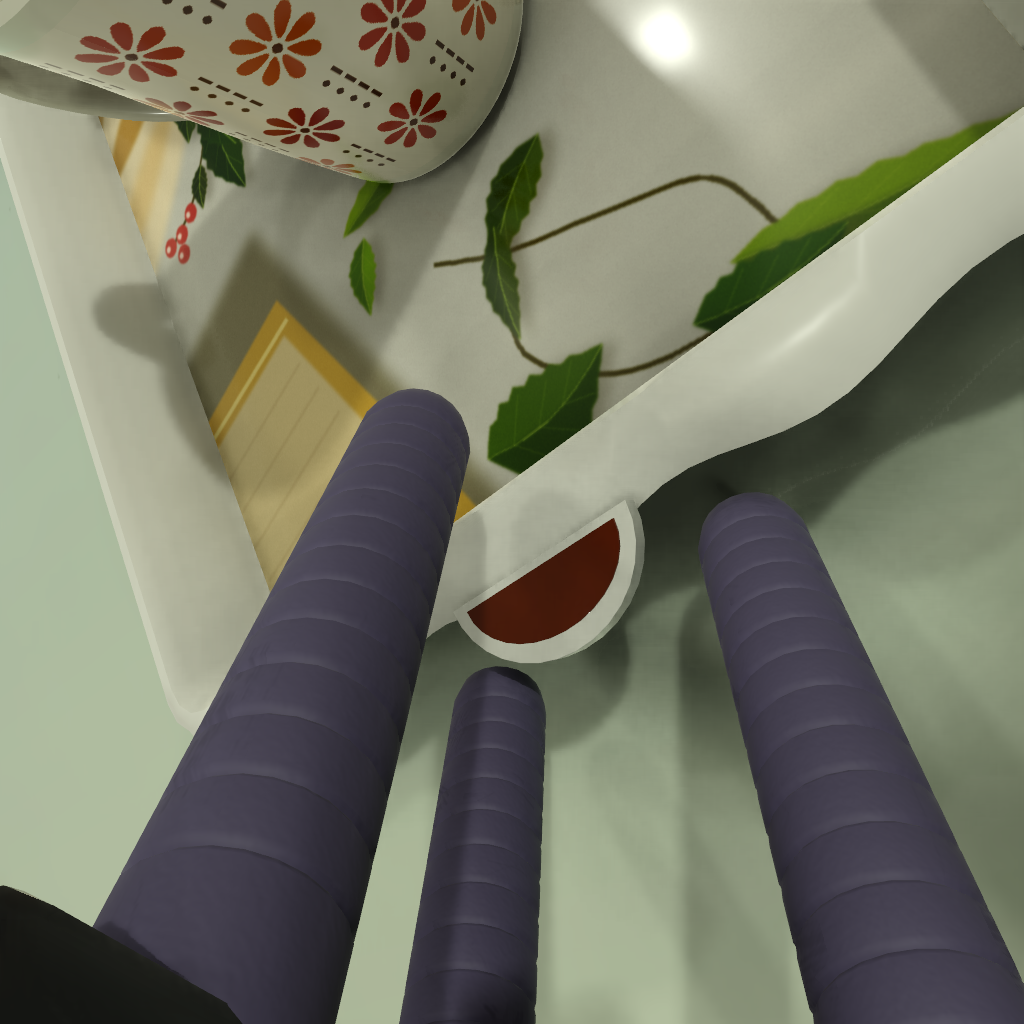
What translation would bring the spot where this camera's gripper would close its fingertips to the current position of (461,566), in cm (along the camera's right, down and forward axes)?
(-1.6, 0.3, 0.6)

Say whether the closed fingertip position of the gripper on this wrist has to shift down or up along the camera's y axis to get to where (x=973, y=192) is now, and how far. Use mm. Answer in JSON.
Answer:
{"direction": "up", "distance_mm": 46}

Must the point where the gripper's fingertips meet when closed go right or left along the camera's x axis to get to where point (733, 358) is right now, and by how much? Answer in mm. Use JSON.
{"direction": "right", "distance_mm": 25}

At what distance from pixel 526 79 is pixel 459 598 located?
113 mm

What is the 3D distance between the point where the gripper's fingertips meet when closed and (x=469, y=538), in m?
0.016

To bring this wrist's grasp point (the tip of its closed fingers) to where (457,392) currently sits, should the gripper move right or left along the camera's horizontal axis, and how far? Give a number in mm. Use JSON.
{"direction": "left", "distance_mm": 20}

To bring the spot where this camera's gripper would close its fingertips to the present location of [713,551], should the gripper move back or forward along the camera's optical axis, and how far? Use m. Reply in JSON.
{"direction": "back", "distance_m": 0.020}

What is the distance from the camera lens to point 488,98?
0.574ft

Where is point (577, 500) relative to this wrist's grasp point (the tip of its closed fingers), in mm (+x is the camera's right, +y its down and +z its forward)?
(3, -8, -7)

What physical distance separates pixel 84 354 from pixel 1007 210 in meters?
0.222

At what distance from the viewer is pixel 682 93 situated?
0.512 feet

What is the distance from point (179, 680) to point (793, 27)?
19.0 centimetres

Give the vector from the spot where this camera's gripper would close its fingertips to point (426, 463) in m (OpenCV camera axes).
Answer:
(-0.018, -0.012, -0.038)

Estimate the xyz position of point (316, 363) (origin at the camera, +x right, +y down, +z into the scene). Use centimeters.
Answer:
(-5.1, -3.9, 21.3)

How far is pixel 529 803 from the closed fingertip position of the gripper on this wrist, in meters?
0.042

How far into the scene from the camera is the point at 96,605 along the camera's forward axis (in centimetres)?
27.8

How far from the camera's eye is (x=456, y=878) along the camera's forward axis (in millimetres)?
111

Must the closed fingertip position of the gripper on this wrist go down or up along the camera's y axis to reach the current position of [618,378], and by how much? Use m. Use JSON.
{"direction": "up", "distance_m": 0.033}

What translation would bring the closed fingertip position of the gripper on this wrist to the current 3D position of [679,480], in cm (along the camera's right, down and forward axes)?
(2.5, -1.2, 1.8)

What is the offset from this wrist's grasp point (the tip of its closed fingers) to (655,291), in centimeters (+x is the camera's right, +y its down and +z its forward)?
(2.0, -4.9, 1.8)
